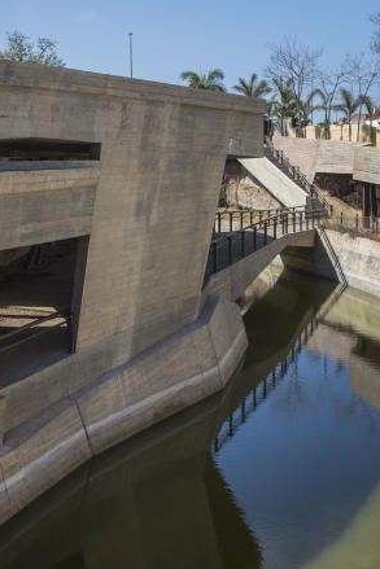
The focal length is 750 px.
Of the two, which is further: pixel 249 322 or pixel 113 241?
pixel 249 322

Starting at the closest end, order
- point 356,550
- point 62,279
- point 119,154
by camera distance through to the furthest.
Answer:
point 356,550 < point 119,154 < point 62,279

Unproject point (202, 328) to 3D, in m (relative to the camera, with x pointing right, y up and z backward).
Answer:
(0.32, -1.09, -18.43)

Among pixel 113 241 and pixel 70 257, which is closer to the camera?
pixel 113 241

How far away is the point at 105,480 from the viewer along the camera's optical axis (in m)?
14.3

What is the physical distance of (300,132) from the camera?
51643 mm

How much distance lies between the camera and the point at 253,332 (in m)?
25.5

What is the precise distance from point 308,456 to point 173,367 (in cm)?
380

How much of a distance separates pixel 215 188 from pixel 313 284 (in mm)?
16673

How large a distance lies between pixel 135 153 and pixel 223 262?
9.41 metres

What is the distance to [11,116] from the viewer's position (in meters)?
11.8

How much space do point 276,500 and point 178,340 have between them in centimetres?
517

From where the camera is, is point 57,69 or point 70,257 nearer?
point 57,69

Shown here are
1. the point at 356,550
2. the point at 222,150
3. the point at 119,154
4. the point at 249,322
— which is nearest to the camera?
the point at 356,550

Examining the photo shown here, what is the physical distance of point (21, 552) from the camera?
38.8ft

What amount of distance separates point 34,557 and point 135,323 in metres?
5.77

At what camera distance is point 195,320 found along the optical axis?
1869 centimetres

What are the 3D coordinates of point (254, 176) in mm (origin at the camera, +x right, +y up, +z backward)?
(3375, 5592, -38783)

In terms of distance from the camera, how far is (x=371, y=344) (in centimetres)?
2419

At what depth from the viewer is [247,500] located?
44.6ft

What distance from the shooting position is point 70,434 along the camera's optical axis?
14160 millimetres

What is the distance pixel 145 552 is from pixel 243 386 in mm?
8243

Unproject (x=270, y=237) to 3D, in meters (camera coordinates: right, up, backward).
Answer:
(3.23, 1.87, -29.87)
